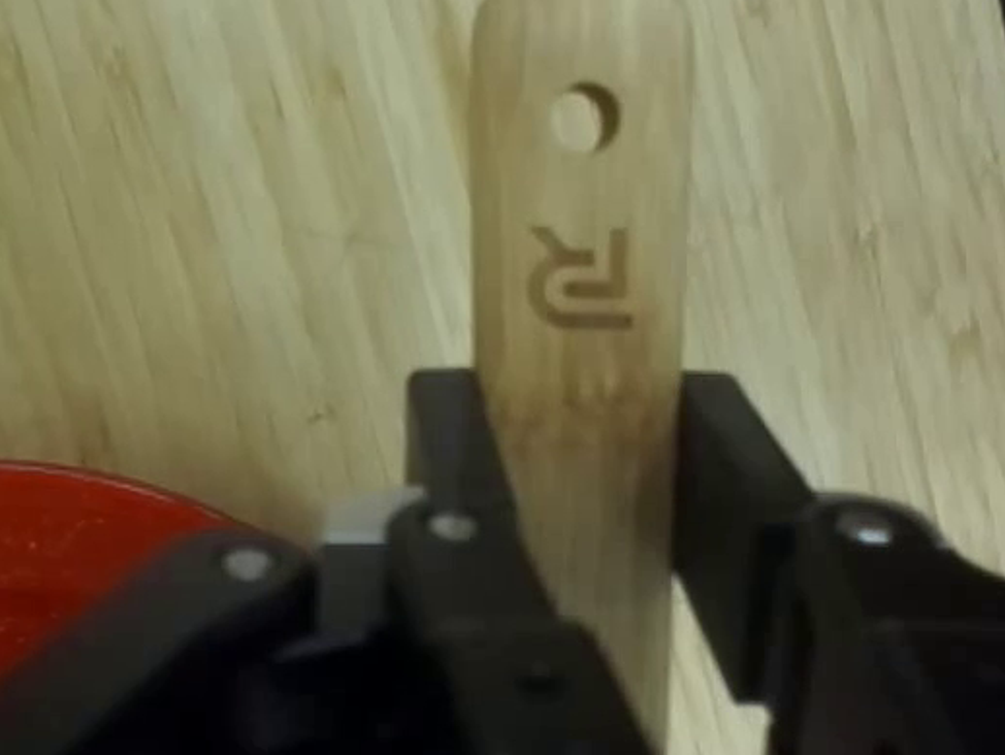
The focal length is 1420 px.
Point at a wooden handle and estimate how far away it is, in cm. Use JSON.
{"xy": [583, 193], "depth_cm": 15.8}
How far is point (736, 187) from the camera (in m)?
0.349
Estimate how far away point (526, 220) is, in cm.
15.9
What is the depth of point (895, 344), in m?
0.357
